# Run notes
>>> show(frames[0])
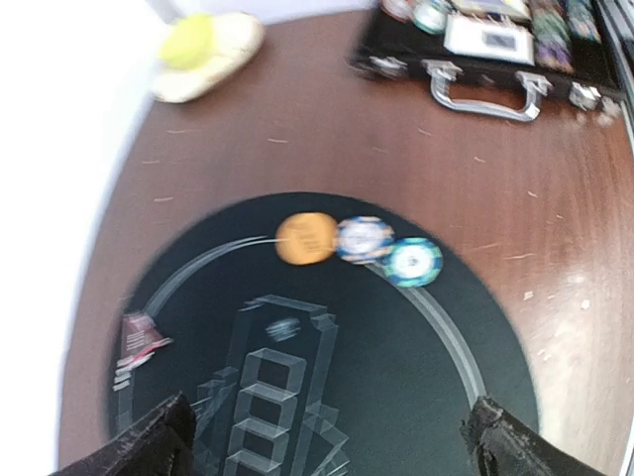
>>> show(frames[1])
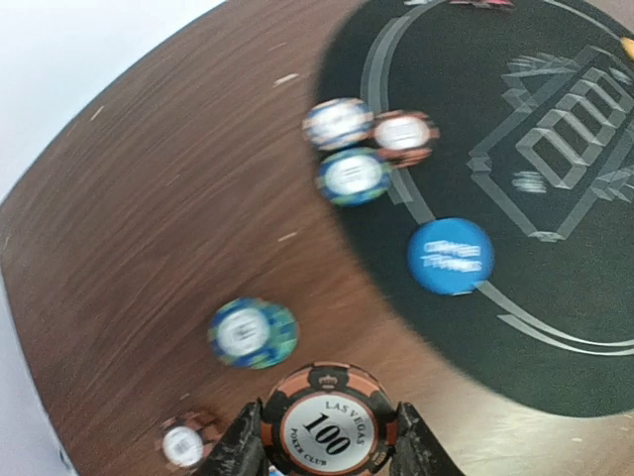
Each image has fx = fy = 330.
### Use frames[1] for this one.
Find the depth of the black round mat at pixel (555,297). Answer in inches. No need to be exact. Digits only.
7

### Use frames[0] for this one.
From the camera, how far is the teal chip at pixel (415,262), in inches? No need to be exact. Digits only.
11

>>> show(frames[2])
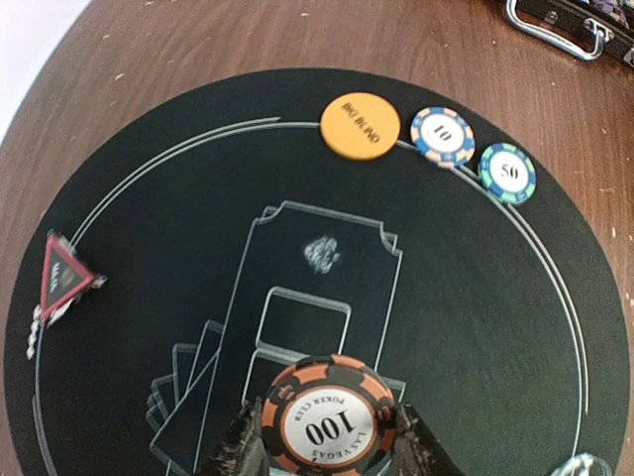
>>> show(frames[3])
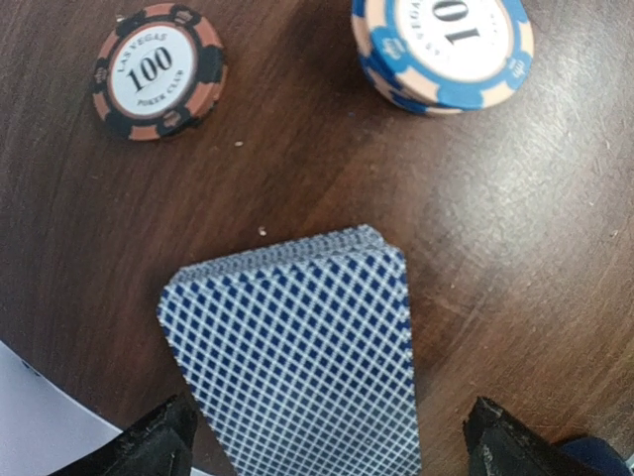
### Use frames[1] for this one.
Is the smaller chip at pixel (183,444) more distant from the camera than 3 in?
yes

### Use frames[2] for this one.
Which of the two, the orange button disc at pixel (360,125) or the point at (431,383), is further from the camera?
orange button disc at pixel (360,125)

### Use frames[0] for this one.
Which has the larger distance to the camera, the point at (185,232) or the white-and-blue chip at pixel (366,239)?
point at (185,232)

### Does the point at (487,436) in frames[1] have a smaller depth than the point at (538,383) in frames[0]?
yes

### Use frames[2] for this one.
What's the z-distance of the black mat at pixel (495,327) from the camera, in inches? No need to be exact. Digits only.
7

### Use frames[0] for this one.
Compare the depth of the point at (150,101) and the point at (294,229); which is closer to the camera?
point at (294,229)

